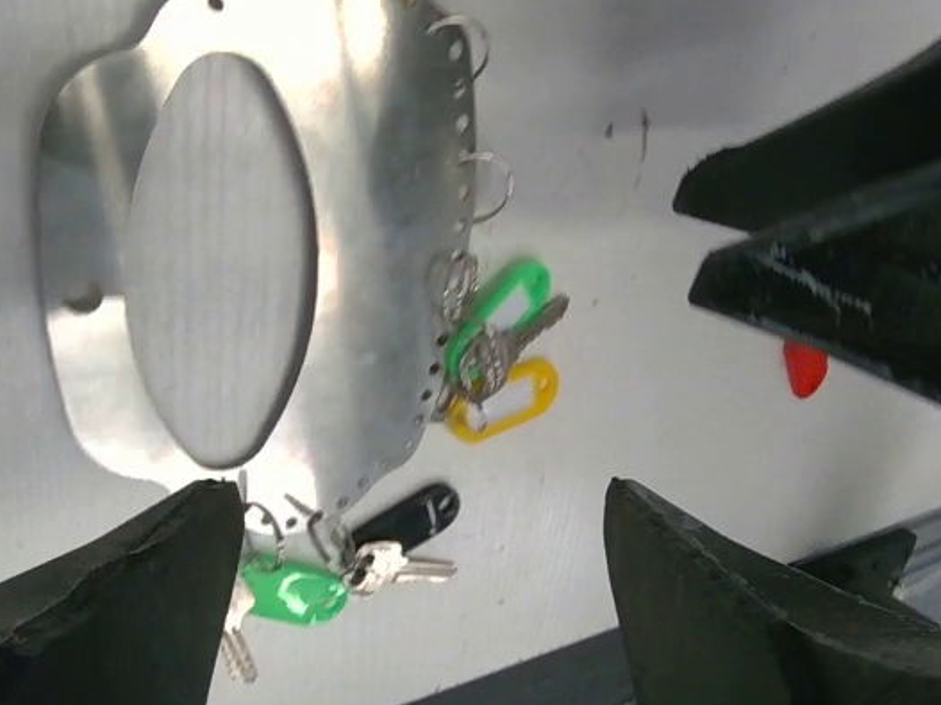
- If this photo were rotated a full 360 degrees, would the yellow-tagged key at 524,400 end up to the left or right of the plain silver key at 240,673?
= right
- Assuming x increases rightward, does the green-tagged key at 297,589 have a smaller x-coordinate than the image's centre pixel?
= yes
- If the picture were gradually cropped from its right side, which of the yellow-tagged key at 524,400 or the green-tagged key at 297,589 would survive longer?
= the green-tagged key
